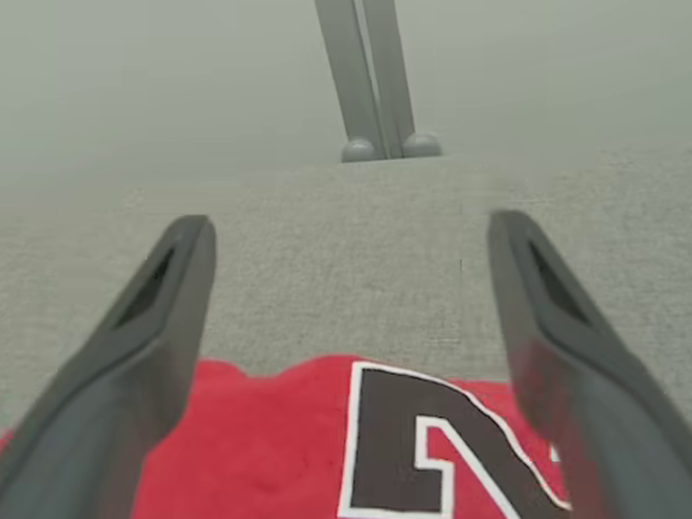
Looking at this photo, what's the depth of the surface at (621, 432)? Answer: ~0.074 metres
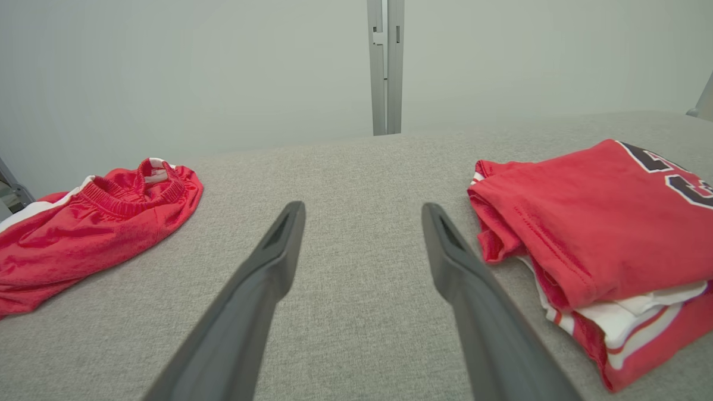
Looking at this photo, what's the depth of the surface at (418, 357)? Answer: ~0.183 metres
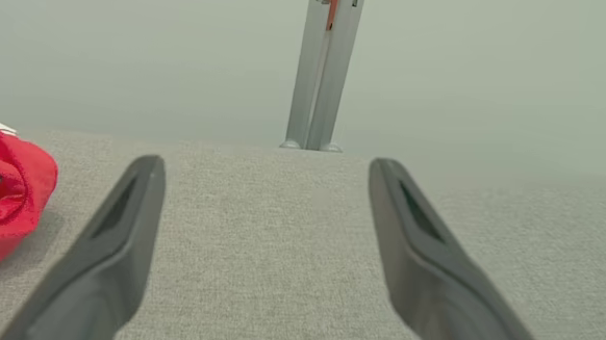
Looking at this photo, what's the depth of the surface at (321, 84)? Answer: ~0.805 metres
